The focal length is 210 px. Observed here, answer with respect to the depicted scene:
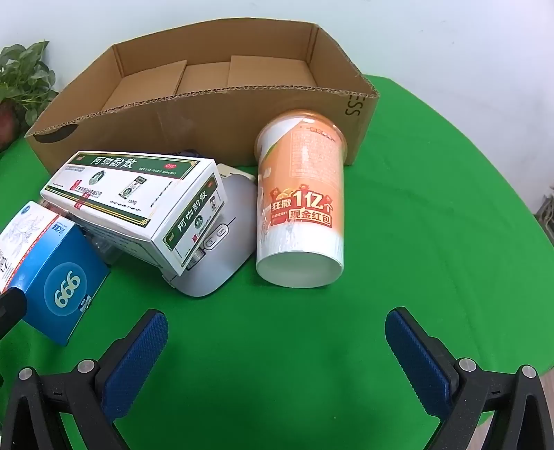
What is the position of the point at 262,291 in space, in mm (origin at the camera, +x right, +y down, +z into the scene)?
(-10, 42, 147)

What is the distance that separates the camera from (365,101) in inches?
5.91

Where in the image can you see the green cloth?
(432, 242)

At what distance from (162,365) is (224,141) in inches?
7.45

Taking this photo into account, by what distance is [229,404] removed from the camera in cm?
9.3

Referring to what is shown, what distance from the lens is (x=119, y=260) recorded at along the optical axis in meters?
0.153

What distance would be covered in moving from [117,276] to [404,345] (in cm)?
20.4

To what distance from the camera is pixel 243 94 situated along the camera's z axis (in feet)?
0.466

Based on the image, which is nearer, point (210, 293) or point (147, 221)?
point (147, 221)

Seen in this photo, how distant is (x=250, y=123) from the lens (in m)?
0.168

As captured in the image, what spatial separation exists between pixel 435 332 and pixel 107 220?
229 mm

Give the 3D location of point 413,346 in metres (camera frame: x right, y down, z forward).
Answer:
(0.056, 0.047, 0.065)

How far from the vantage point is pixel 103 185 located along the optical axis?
96mm

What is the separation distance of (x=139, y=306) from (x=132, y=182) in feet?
0.306

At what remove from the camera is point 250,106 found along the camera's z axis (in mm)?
152

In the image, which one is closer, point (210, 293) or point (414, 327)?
point (414, 327)

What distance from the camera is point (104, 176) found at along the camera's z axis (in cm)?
10.1

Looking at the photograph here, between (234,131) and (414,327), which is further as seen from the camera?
(234,131)
